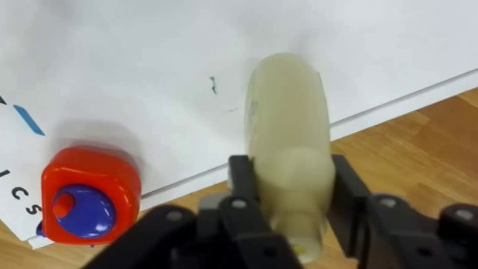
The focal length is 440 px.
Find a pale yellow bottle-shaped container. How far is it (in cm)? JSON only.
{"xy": [285, 113], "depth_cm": 16.7}
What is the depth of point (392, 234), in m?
0.104
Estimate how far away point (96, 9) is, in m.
0.213
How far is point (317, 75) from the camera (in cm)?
19.1
